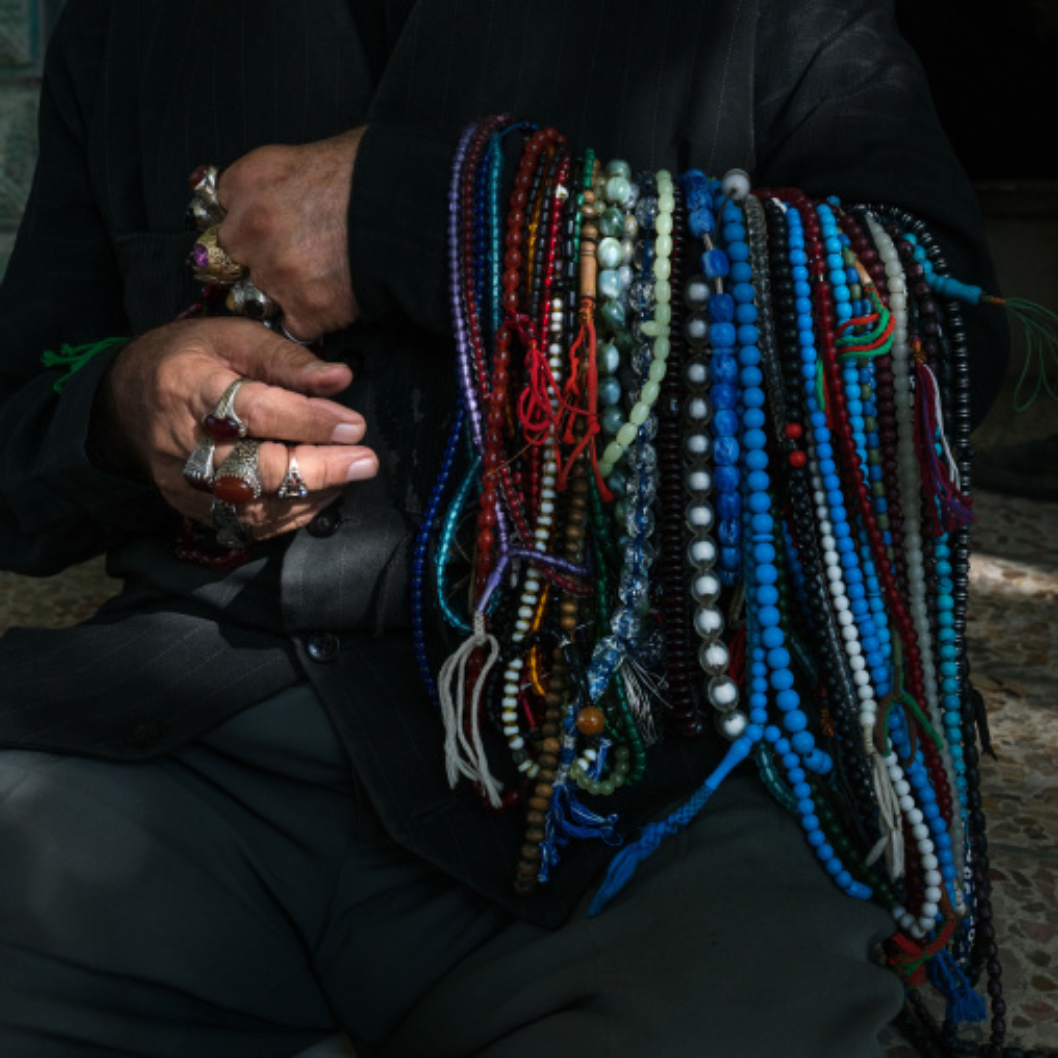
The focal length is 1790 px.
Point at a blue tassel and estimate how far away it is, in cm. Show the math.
Position in the image: (667, 827)
Edge pixels: (588, 915), (754, 738)
Span in the image = sqrt((754 - 588)**2 + (915 - 738)**2) = 243 px
Real span ~ 14.4 cm
Distance from the camera = focal length * real span / span in the image = 1790 * 14.4 / 243 = 106.1 cm
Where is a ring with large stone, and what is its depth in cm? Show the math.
Position in the image: (240, 473)
Edge pixels: (230, 502), (253, 438)
Span in the image = sqrt((253 - 230)**2 + (502 - 438)**2) = 68 px
Real span ~ 4.1 cm
Distance from the camera = focal length * real span / span in the image = 1790 * 4.1 / 68 = 107.9 cm
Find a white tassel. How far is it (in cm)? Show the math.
Position in the image: (457, 713)
Edge pixels: (475, 611), (494, 807)
Span in the image = sqrt((494 - 475)**2 + (807 - 611)**2) = 197 px
Real span ~ 11.9 cm
Distance from the camera = focal length * real span / span in the image = 1790 * 11.9 / 197 = 108.1 cm
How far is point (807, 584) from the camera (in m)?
1.059
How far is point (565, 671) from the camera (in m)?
1.076
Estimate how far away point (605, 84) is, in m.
1.149
